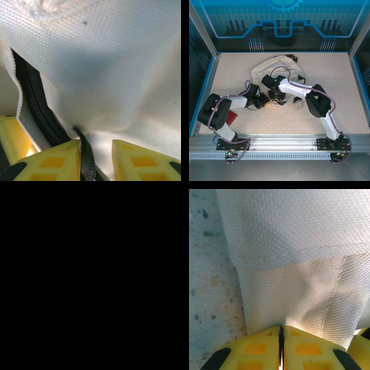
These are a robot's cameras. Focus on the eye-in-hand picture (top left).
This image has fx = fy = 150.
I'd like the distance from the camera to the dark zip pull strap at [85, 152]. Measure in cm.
9 cm
